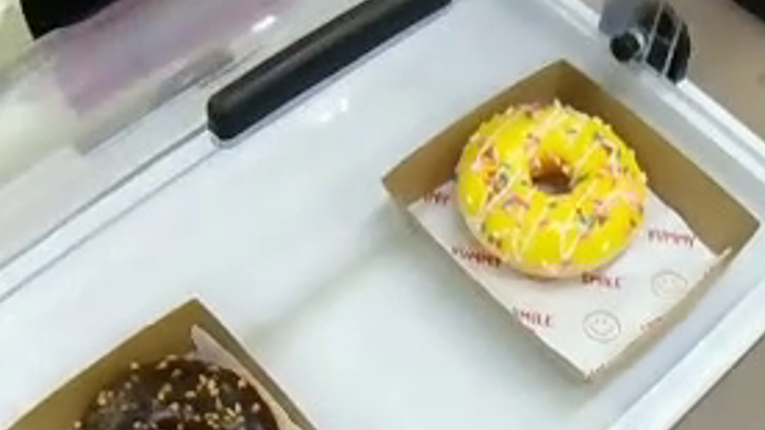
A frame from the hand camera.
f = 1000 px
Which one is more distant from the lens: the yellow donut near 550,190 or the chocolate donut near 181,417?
the yellow donut
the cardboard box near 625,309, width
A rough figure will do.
approximately 15 centimeters
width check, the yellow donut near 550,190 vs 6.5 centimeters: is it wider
yep
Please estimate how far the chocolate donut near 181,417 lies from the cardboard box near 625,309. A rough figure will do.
approximately 22 centimeters
